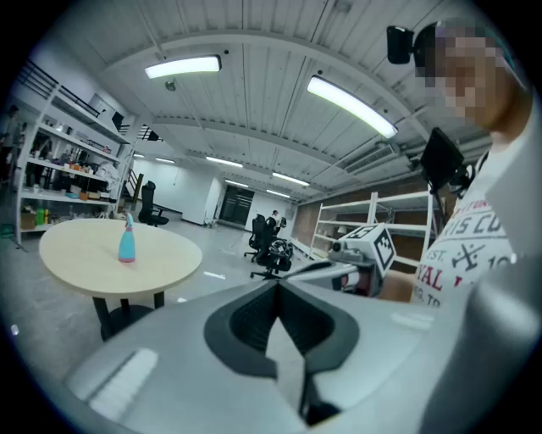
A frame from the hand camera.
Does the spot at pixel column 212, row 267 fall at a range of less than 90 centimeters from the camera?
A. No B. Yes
A
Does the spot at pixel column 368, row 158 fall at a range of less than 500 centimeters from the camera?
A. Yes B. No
A
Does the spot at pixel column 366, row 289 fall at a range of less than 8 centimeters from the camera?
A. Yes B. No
B
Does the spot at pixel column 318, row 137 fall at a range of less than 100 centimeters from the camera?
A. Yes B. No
B
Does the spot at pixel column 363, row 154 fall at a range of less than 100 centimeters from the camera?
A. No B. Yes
A
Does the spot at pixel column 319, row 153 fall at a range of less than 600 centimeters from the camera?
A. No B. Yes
B
